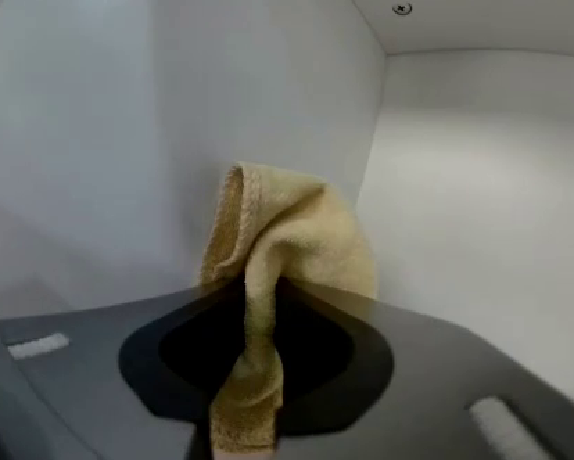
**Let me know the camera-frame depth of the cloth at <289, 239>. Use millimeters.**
100 millimeters

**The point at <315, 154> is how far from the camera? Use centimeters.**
13.2 centimeters

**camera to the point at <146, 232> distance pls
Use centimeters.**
7.7 centimeters

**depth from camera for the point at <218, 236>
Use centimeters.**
10.8 centimeters

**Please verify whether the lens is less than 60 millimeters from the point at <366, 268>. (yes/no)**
no

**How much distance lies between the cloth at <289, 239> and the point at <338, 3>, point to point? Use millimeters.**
162 millimeters

